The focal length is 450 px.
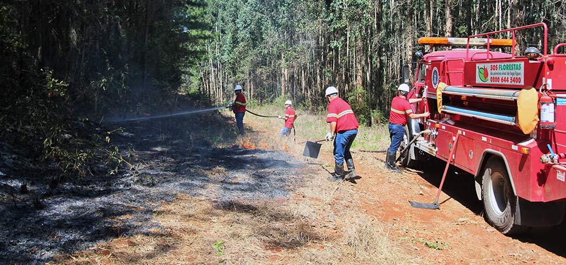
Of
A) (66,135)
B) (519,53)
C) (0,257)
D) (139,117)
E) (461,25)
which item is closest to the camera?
(0,257)

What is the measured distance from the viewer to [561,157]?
527cm

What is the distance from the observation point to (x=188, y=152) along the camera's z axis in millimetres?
10922

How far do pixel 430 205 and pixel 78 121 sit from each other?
22.1 feet

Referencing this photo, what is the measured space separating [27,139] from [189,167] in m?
2.92

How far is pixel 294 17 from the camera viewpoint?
4606 cm

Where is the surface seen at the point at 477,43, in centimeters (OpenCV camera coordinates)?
(431, -197, 997)

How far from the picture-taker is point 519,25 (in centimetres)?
1265

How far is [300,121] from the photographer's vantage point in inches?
930

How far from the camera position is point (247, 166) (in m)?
9.49

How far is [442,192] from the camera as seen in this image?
355 inches

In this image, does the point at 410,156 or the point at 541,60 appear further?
the point at 410,156

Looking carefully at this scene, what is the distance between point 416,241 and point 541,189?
1644mm

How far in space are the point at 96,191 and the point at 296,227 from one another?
310cm

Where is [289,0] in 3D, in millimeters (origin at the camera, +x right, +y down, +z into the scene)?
(674, -13223, 45219)

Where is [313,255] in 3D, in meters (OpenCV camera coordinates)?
(0.34, 1.38, 5.05)

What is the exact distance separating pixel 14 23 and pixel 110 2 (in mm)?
8698

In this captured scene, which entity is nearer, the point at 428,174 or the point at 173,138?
the point at 428,174

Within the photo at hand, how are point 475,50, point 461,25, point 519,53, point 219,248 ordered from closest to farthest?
point 219,248 → point 475,50 → point 519,53 → point 461,25

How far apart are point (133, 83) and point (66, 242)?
1411 cm

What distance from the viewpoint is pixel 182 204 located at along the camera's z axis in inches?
255

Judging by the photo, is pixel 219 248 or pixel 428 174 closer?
pixel 219 248

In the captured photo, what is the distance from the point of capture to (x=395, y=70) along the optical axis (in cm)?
2400
